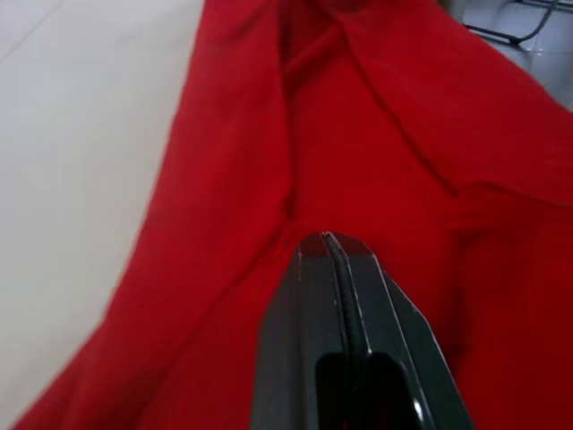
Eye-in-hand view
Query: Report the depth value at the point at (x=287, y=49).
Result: 19.4 cm.
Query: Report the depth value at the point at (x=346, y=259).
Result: 7.3 cm.
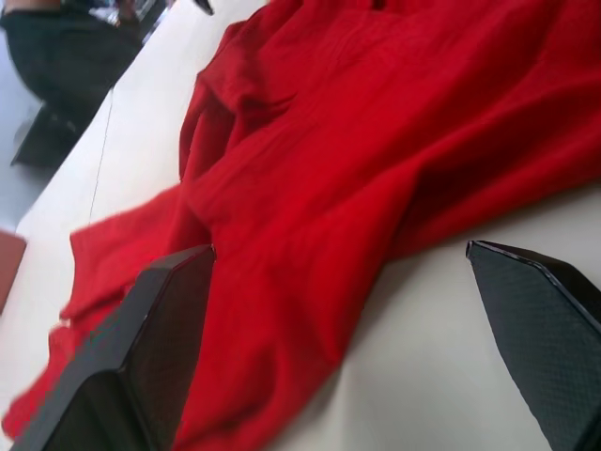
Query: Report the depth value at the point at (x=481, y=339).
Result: 9.3 cm.
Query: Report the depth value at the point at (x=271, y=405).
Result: 11.8 cm.
